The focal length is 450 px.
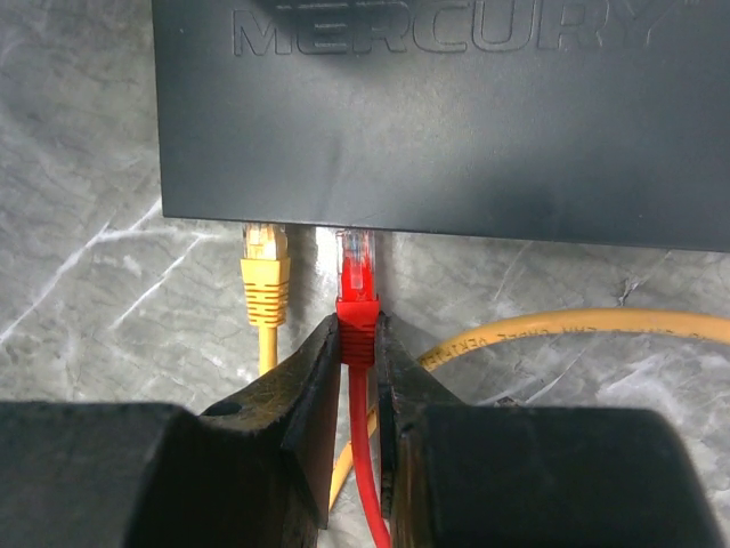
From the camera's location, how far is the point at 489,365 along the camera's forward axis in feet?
0.481

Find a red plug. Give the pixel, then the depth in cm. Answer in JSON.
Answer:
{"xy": [357, 299], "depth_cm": 13.7}

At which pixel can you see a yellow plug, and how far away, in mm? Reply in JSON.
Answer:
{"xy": [265, 274], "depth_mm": 137}

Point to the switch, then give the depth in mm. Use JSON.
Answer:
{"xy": [445, 114], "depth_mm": 110}

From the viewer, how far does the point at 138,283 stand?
171 mm

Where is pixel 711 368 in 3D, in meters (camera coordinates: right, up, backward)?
(0.100, -0.029, -0.132)

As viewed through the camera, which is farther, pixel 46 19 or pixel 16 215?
pixel 16 215

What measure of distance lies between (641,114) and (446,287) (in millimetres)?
70

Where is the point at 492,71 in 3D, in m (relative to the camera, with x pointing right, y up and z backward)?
(0.028, 0.047, -0.106)

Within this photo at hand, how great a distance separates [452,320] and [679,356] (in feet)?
0.223

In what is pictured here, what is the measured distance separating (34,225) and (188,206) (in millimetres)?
93

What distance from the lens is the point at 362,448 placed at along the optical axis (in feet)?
0.493

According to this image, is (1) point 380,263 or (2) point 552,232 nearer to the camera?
(2) point 552,232

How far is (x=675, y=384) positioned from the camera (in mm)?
135

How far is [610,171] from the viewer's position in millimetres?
105

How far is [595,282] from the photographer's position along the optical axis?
0.134 metres

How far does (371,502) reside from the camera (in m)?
0.153

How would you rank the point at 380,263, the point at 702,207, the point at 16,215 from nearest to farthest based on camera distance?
the point at 702,207 < the point at 380,263 < the point at 16,215

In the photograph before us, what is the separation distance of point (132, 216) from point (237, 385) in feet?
0.243

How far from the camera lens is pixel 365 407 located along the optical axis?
5.87 inches
